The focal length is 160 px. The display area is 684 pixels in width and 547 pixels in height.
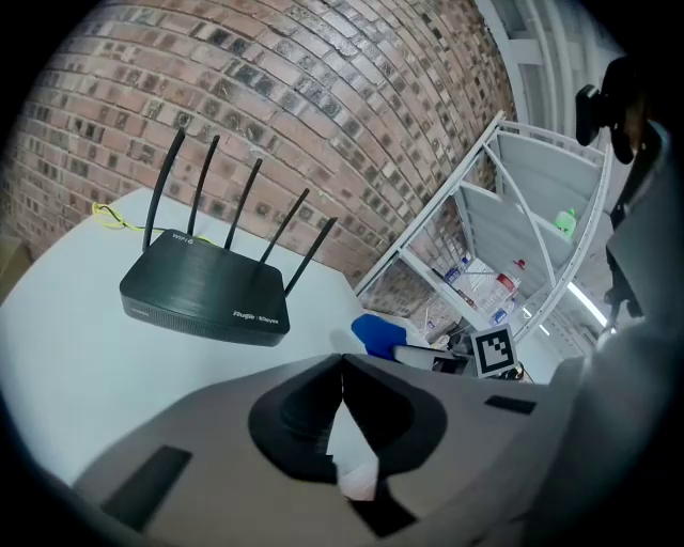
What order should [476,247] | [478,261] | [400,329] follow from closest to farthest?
[400,329] < [476,247] < [478,261]

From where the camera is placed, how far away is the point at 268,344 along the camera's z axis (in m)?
0.240

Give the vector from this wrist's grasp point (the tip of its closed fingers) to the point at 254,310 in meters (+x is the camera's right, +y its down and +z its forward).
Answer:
(-0.144, 0.010, 0.124)

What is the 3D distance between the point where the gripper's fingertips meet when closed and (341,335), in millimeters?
314

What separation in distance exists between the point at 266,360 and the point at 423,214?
2.557ft

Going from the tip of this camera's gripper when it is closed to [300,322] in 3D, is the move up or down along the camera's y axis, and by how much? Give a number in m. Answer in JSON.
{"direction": "down", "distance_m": 0.063}

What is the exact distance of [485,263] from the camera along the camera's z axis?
1094mm

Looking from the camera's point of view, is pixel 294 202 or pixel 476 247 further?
pixel 476 247

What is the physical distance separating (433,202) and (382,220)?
10.38 inches

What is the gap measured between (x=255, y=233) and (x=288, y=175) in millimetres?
217

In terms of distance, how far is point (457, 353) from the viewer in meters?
0.190

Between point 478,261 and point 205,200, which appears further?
point 478,261

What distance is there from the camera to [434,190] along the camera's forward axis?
26.41 inches

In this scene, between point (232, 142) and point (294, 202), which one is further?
point (294, 202)

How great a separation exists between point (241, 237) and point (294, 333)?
338 mm

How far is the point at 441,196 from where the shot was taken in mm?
628

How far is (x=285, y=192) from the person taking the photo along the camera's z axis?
46.4cm

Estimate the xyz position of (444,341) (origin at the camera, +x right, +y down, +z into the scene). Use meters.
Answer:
(0.803, 0.549, 1.064)

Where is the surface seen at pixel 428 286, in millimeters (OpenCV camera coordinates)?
(745, 137, 1267)

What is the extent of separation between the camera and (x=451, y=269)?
87.4 centimetres

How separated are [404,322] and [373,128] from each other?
4.599 feet

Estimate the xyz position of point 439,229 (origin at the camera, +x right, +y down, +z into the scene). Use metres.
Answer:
(0.596, -0.250, 0.861)

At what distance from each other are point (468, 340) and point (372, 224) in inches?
22.12

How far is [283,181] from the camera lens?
1.443 feet

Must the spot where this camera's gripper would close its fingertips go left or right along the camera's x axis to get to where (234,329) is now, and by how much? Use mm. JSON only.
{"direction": "left", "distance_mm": 155}

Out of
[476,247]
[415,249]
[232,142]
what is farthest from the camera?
[476,247]

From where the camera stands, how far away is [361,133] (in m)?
0.423
